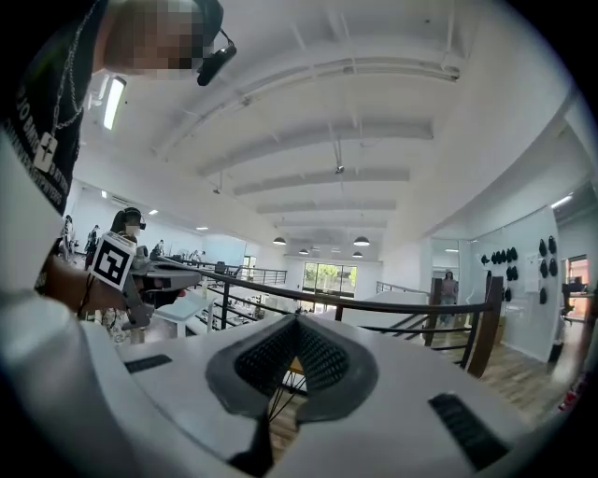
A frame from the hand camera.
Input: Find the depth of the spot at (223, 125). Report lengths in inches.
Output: 79.4 in
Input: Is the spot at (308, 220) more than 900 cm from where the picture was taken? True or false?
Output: false
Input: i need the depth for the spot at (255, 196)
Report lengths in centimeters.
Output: 501.8 cm
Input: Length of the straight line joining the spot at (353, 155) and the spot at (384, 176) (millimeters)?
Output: 1050 mm
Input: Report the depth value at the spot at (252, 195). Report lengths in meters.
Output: 4.954 m
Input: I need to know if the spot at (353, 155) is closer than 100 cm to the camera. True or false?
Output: false
